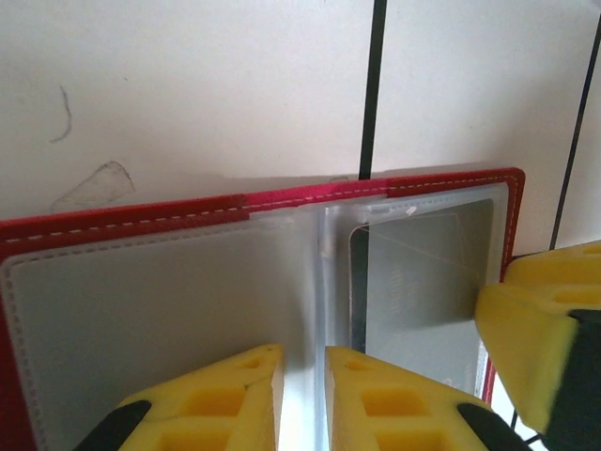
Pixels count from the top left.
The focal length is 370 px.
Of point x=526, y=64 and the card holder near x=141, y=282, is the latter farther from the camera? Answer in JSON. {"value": false}
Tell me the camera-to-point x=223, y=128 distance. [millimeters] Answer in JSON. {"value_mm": 81}
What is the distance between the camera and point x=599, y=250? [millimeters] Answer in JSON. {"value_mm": 125}
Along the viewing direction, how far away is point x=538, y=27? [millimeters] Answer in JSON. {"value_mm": 119}
